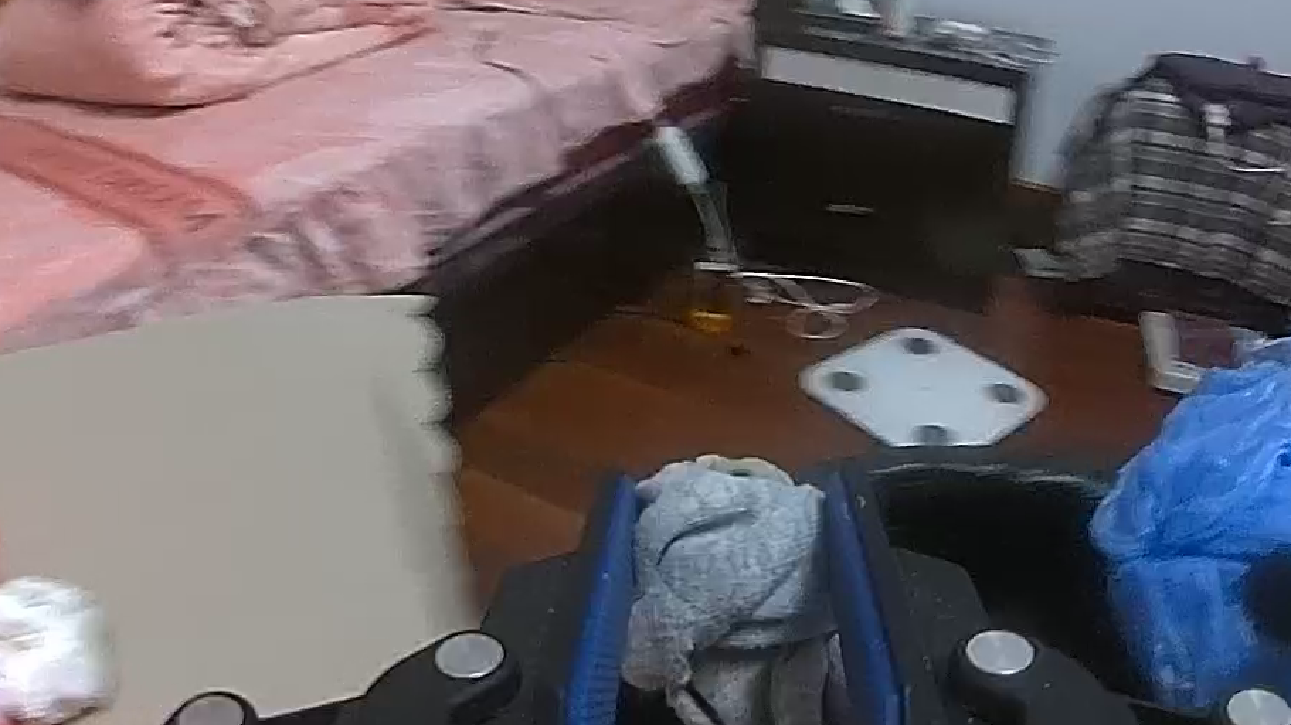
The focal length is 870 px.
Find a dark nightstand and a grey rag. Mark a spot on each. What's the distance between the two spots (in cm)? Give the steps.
Dark nightstand: at (867, 155), depth ≈ 153.0 cm
Grey rag: at (733, 602), depth ≈ 11.8 cm
Difference across the image ≈ 34.8 cm
Depth difference = 153.0 - 11.8 = 141.2 cm
Distance = sqrt(difference across the image^2 + depth difference^2) = sqrt(34.8^2 + 141.2^2) = 145.4 cm
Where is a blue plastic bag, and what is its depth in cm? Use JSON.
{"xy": [1277, 455], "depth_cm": 15.6}
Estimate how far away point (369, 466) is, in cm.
37.6
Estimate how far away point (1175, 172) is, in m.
1.38
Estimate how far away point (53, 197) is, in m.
0.75
